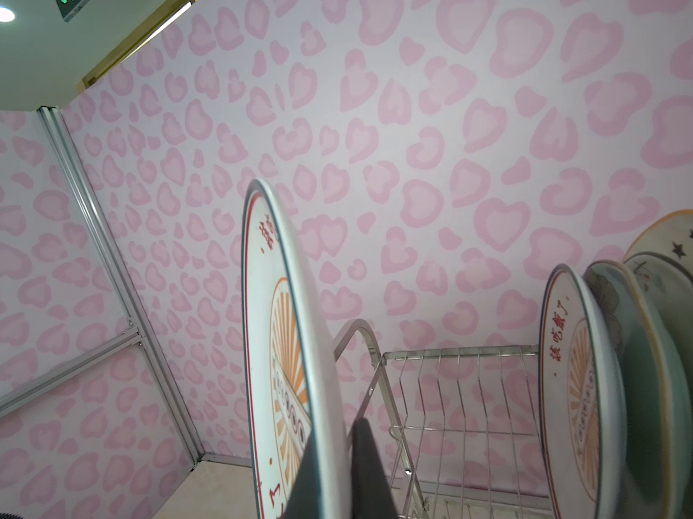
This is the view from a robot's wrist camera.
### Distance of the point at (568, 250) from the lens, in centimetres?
43.3

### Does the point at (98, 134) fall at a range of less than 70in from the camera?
yes

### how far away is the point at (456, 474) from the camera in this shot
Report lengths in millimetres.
597

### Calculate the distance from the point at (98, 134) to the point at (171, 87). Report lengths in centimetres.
25.9

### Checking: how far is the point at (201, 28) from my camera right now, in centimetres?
55.4

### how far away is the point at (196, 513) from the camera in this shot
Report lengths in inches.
27.2

